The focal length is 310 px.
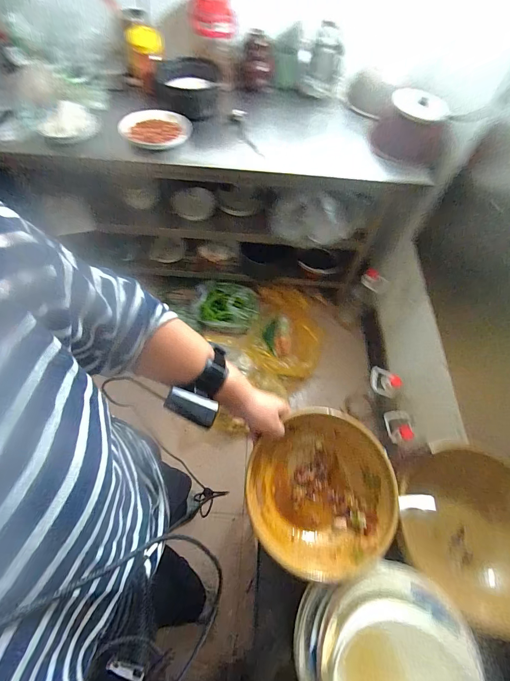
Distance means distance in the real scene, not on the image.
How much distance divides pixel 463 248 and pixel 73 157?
143.1 cm

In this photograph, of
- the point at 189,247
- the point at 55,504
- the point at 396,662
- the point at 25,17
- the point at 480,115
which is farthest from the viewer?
the point at 189,247

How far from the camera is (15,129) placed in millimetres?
969

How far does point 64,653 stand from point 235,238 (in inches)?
53.18

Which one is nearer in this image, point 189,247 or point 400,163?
point 400,163

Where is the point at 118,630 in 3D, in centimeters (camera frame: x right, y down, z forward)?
(-13.5, 28.7, 30.6)

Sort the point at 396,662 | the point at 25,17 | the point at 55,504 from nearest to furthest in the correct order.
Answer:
1. the point at 55,504
2. the point at 396,662
3. the point at 25,17

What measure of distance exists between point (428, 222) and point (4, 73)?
1.600m

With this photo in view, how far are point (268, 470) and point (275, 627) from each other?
0.835ft

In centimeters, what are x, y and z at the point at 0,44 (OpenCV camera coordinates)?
(-82.3, -95.6, 99.7)

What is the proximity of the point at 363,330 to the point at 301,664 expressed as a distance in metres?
1.395

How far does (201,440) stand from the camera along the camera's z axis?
1.397 m

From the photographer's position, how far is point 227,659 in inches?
41.32

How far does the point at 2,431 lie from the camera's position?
0.184 meters

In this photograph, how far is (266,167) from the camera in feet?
3.623

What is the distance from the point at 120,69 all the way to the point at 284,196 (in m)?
0.723

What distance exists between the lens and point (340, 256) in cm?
148.6

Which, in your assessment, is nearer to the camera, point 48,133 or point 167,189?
point 48,133

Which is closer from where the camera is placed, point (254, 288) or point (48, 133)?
point (48, 133)

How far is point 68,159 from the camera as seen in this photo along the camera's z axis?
1.018m

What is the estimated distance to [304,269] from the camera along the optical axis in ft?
5.086

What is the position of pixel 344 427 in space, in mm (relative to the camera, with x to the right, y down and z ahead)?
(148, 145, 513)

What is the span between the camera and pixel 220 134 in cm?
109.2
